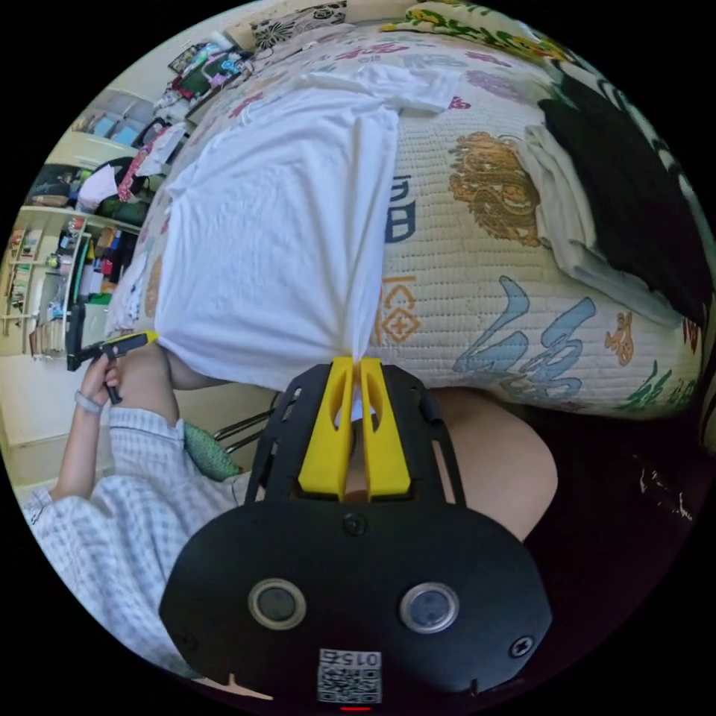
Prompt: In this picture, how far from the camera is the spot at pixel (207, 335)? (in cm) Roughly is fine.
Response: Its depth is about 28 centimetres.

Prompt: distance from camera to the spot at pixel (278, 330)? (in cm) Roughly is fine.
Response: About 23 centimetres from the camera.

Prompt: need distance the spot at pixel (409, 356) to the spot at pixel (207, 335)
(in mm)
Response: About 303 millimetres apart.

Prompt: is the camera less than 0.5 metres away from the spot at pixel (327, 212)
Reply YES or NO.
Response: YES

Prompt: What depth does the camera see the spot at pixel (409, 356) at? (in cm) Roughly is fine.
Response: Roughly 20 centimetres.

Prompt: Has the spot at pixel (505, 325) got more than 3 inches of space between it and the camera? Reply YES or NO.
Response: YES

